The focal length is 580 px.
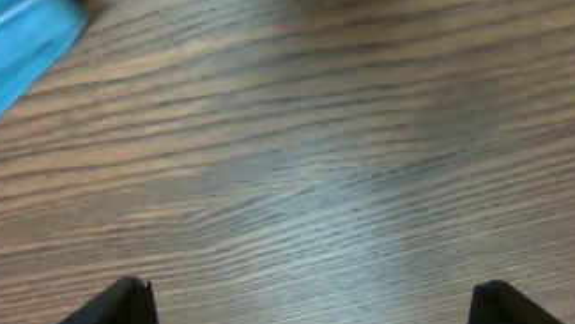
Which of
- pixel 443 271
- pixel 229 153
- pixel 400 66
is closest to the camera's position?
pixel 400 66

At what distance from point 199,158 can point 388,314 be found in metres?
0.117

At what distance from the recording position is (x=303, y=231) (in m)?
0.259

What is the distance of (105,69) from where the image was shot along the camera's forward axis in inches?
9.03

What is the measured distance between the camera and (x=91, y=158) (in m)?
0.248

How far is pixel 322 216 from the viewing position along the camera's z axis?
0.255 meters

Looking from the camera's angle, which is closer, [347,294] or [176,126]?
[176,126]

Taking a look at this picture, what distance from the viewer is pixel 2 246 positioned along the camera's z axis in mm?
273

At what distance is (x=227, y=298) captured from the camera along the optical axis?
0.915 ft

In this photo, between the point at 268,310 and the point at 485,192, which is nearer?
the point at 485,192

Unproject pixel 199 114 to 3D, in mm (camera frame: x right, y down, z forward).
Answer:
(-36, -20, 236)

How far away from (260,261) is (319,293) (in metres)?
0.032

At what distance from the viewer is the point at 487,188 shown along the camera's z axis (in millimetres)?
244

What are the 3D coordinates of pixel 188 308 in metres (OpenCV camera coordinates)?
(-0.047, 0.069, 0.283)

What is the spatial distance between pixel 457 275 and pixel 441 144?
0.221 ft

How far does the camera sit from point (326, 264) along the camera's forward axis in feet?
0.874

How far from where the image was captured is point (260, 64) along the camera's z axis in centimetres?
22.4

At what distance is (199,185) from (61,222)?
67 millimetres

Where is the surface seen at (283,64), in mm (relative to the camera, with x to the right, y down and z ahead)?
(-1, -38, 223)

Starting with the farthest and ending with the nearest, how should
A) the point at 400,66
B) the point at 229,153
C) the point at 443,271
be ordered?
the point at 443,271 → the point at 229,153 → the point at 400,66

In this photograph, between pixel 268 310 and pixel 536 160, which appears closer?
pixel 536 160

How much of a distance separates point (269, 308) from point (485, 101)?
0.455 ft

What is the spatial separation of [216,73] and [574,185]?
0.514ft
